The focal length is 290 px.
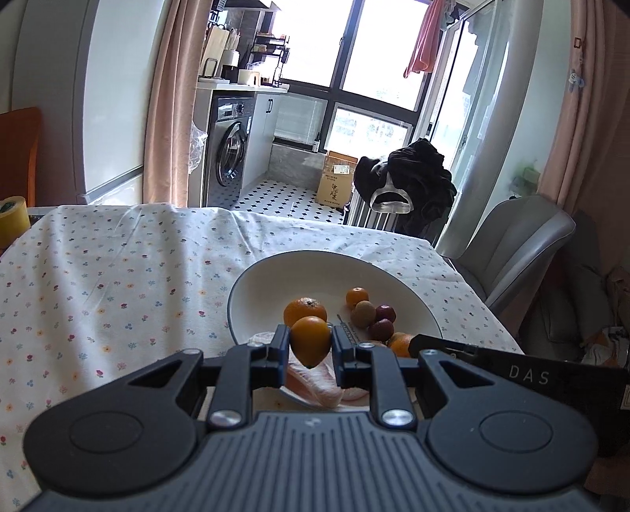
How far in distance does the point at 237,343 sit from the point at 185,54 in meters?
1.163

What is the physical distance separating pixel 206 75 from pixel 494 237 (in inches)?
65.49

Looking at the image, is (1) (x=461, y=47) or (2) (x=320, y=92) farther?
(2) (x=320, y=92)

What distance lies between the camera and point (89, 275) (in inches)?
10.37

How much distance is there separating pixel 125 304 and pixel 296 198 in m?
2.350

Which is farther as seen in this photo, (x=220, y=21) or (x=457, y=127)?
(x=457, y=127)

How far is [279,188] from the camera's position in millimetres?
2623

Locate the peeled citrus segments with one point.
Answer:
(315,384)

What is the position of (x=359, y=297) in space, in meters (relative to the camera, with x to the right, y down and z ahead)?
(0.051, 0.037, 0.309)

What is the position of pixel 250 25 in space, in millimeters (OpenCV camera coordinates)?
(-571, -2210, 2011)

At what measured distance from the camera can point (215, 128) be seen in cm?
143.5

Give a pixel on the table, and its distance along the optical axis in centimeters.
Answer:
(118, 284), 26.9 centimeters

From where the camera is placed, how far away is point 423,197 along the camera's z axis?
43.43 inches

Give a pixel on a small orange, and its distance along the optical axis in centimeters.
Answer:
(311, 341), 13.6 centimeters

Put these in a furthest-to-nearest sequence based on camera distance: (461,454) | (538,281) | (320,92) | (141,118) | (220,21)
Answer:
1. (320,92)
2. (220,21)
3. (538,281)
4. (141,118)
5. (461,454)

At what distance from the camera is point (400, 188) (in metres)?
1.145

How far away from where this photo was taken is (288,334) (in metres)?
0.132

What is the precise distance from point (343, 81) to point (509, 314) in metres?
2.336

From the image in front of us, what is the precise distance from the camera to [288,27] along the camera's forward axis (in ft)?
6.911

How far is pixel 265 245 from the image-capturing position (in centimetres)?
40.2

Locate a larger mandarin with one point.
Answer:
[305, 311]
